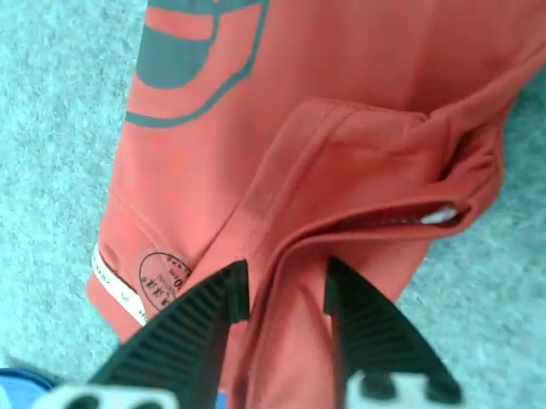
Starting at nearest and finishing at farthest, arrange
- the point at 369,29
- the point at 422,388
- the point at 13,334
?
the point at 422,388 < the point at 369,29 < the point at 13,334

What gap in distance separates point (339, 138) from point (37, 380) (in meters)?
0.269

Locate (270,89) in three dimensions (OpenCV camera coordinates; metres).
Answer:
(0.000, -0.045, 0.149)

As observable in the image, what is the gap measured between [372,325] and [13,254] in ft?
0.810

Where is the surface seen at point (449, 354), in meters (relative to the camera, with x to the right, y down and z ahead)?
(0.068, 0.057, 0.148)

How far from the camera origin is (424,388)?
0.241ft

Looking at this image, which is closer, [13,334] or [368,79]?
[368,79]

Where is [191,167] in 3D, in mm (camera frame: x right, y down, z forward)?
(-34, -16, 162)

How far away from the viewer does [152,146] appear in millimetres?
173

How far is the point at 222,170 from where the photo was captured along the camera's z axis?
5.95 inches

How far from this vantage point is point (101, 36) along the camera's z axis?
18.1cm

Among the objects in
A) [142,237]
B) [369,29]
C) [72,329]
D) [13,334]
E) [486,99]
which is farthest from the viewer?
[13,334]

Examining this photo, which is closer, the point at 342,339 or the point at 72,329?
the point at 342,339

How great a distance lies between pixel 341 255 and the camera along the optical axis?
0.133m

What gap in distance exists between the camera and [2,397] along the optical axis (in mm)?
301

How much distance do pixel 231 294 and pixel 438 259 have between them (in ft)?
0.256

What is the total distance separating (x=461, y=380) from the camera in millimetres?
148

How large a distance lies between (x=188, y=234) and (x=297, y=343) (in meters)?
0.061

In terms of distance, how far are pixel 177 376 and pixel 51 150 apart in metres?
0.177

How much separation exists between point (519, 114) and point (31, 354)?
1.037 ft

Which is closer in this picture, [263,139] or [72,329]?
[263,139]

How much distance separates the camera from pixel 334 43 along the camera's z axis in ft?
0.451

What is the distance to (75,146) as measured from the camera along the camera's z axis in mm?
205
